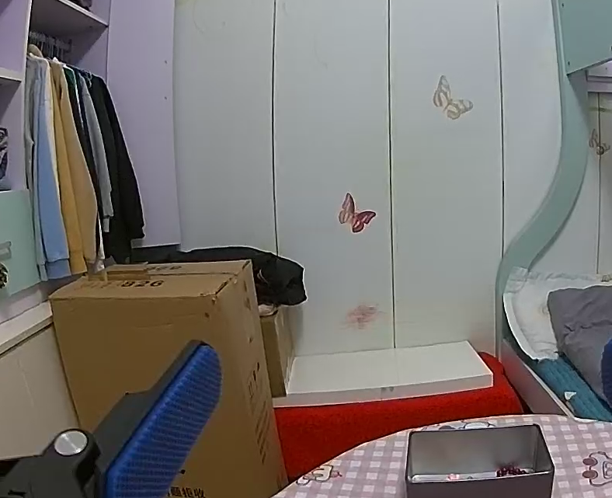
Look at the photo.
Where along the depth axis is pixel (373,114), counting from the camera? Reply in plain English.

Relative to the camera, pixel (373,114) sits at a depth of 154.1 cm.

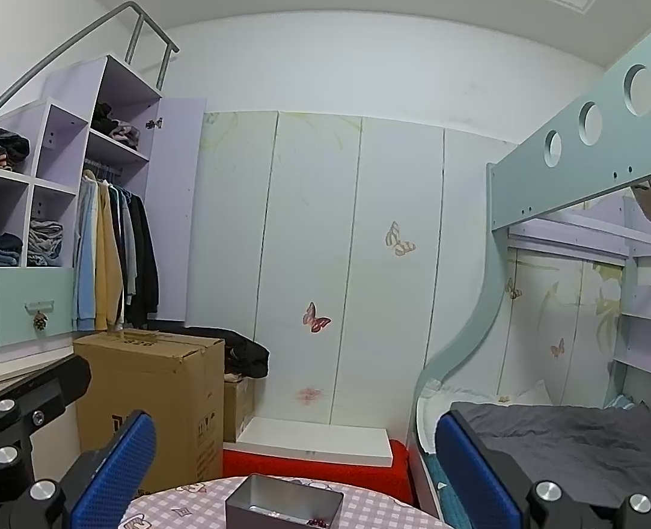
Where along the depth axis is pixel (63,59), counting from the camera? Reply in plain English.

Relative to the camera, pixel (63,59) sits at a depth of 126.7 cm.

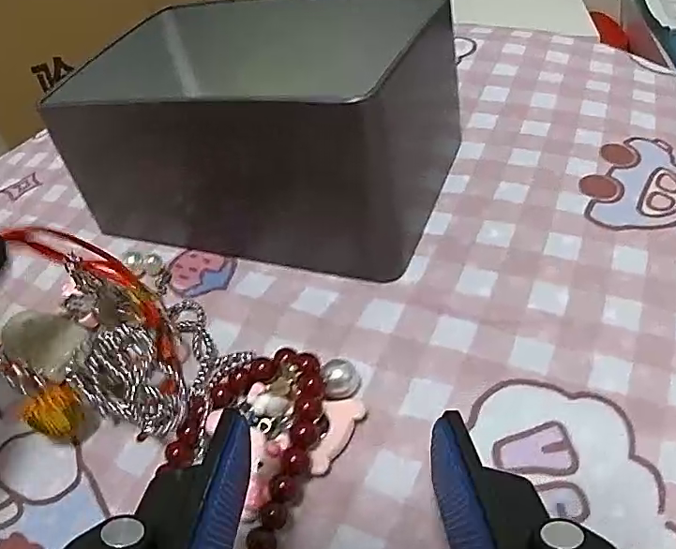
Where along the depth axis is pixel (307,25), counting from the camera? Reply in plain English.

Relative to the camera, pixel (307,25) sits at a depth of 19.3 cm.

